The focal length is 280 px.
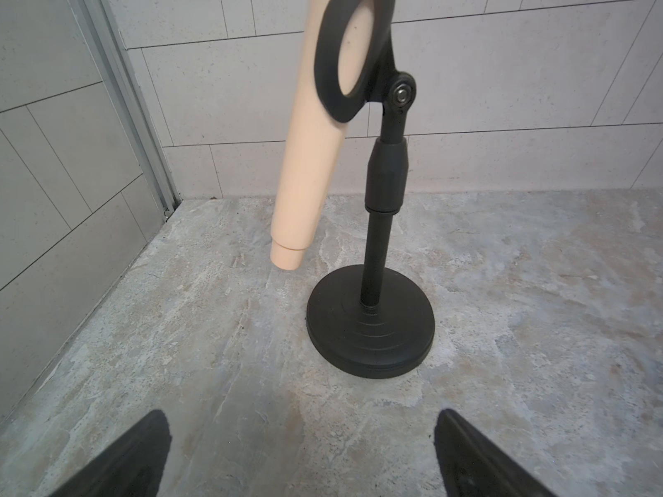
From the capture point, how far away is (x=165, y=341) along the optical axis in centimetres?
23.0

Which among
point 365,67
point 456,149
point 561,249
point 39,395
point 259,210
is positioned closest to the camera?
point 365,67

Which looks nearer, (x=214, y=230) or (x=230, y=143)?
(x=214, y=230)

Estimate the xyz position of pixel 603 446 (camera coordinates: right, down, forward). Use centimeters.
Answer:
(16.2, 11.1, 18.0)

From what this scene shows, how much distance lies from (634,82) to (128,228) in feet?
2.192

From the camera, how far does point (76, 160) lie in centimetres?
28.7

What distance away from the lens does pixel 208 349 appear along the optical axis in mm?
224

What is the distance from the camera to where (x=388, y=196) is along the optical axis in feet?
0.590

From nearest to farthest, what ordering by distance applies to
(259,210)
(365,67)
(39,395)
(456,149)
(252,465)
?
(365,67)
(252,465)
(39,395)
(259,210)
(456,149)

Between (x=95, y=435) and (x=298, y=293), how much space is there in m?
0.183

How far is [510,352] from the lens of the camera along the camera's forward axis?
0.225 metres

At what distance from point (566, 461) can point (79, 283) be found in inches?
17.40

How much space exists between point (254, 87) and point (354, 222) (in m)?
0.225

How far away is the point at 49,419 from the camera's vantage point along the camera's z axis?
18.0cm

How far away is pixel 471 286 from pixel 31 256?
42.3cm

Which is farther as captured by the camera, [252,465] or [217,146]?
[217,146]

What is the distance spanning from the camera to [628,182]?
45.2cm

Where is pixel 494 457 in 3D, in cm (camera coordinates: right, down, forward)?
(4.0, 4.9, 7.2)

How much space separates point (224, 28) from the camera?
0.348 metres

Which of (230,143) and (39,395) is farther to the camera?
(230,143)

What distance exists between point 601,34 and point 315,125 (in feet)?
1.403

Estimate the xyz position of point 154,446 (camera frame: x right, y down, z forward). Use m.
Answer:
(-0.051, 0.054, 0.073)

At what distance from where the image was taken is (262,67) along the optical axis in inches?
14.55
